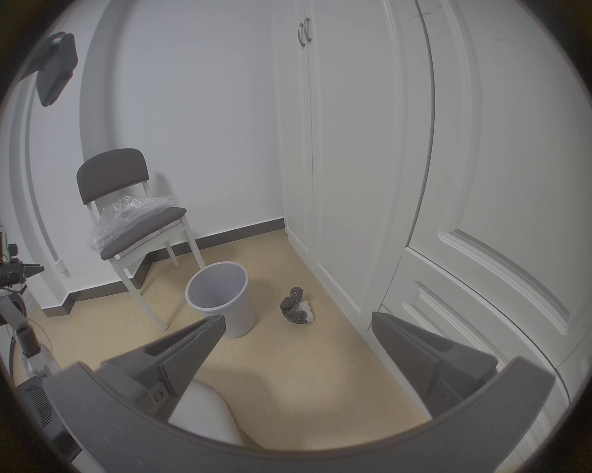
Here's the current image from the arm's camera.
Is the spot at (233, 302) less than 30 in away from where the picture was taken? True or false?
True.

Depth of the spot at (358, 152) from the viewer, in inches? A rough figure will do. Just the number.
13

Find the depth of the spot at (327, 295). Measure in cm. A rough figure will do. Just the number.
73

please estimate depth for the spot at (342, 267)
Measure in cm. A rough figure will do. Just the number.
54

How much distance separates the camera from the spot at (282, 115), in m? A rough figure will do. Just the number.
0.65

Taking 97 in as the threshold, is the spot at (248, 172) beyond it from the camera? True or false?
False.

